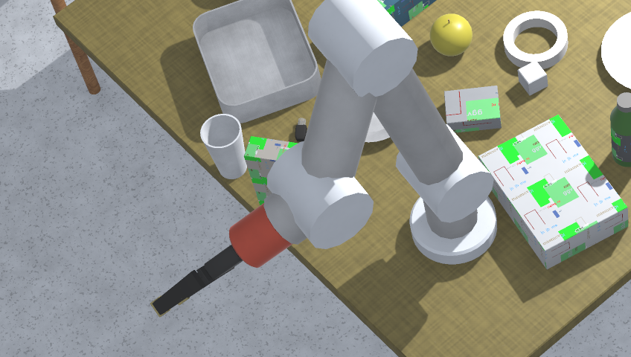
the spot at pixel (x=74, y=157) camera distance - 4.43 metres
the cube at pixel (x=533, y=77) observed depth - 3.35 metres
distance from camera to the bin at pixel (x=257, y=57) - 3.51 metres
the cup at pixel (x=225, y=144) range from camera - 3.38 metres
